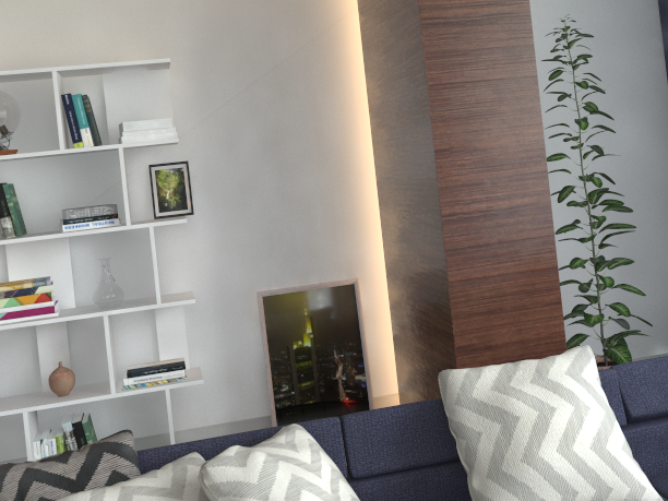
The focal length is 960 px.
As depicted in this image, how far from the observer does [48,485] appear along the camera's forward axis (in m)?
2.36

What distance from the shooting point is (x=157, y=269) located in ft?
14.4

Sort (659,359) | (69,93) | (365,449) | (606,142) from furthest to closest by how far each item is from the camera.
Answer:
1. (606,142)
2. (69,93)
3. (659,359)
4. (365,449)

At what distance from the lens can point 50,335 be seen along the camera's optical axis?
455cm

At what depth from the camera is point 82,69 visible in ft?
13.9

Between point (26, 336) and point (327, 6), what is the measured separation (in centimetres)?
209

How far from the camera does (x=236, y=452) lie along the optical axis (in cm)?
237

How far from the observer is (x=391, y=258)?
15.0 feet

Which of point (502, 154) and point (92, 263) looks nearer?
point (502, 154)

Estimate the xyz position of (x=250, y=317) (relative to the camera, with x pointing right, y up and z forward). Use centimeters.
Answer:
(-40, -31, 474)

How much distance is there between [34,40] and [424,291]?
2.13 m

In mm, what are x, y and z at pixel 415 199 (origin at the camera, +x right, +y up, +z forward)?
(338, 213, 4003)

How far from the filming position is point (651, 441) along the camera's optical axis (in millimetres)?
2793

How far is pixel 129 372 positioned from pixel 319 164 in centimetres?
130

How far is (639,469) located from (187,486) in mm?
1144

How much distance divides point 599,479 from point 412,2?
1.98m

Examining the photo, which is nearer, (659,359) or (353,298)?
(659,359)

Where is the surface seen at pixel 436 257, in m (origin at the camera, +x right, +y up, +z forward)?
(0.40, -0.03, 3.81)

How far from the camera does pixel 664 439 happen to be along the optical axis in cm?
280

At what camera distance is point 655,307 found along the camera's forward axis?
16.4 feet

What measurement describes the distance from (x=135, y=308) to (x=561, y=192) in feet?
6.39

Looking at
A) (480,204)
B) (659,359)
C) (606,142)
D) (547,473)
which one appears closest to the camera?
(547,473)

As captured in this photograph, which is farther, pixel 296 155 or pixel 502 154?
pixel 296 155
